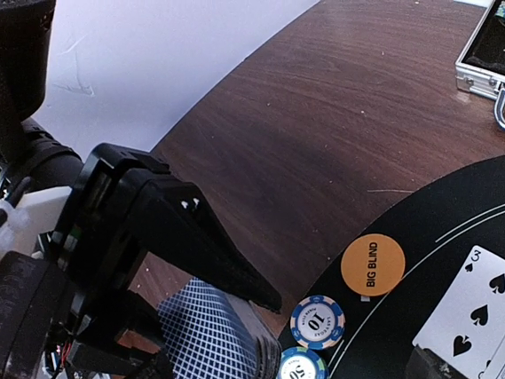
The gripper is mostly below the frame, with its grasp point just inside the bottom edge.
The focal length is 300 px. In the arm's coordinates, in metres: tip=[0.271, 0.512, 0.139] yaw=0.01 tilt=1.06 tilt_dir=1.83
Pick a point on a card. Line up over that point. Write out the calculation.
Card: at (465, 328)
Where the gripper would land: (361, 376)
Offset right in the picture ≈ 0.076 m
Offset up in the picture ≈ 0.020 m
Picture right, in the arm's axes = (cos(yaw), sin(yaw)) = (cos(0.01), sin(0.01)) = (1.000, 0.010)
Picture up, in the arm's axes = (-sin(yaw), cos(yaw)) = (-0.010, 1.000)
Move = offset right · picture right + offset up · picture up = 0.076 · (1.000, 0.010) + 0.020 · (-0.010, 1.000) = (0.076, 0.021) m
Goal = tip + move = (0.271, 0.512) + (0.076, 0.021) = (0.347, 0.533) m
Distance to move = √(0.076² + 0.021²) = 0.079 m
Lined up before the move (within 0.02 m)? 0.079 ≥ 0.02, so no
